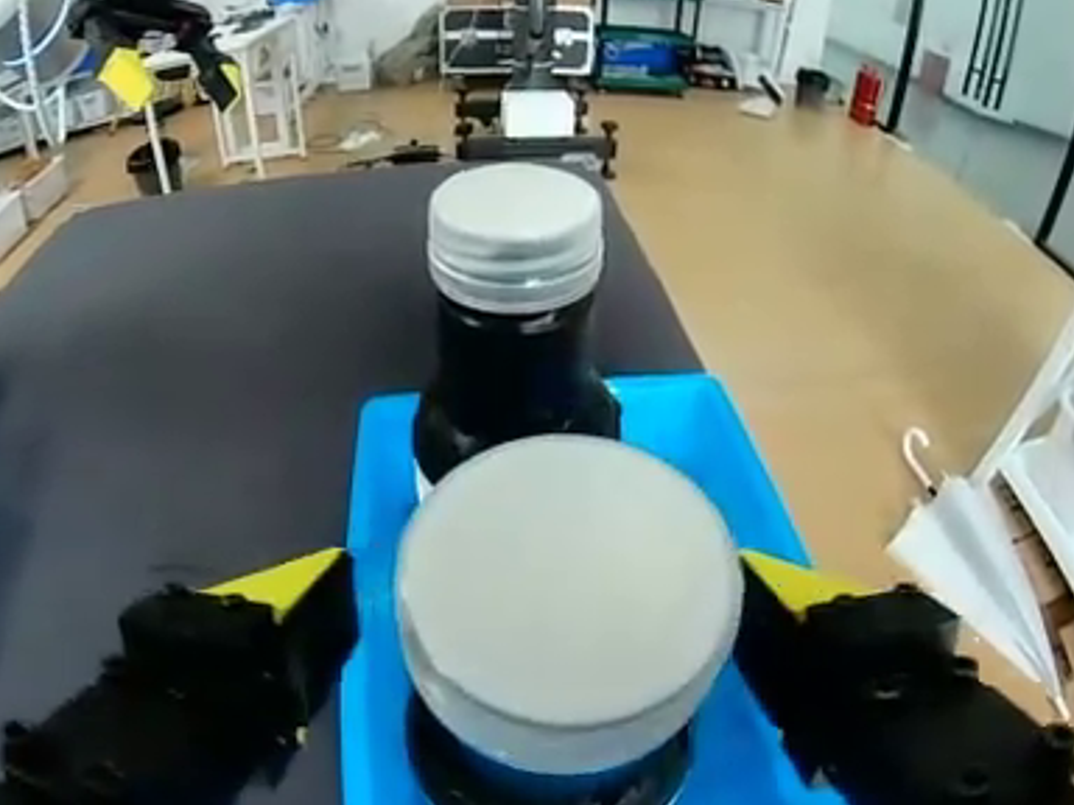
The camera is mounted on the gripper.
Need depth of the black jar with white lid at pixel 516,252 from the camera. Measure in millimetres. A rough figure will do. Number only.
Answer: 122
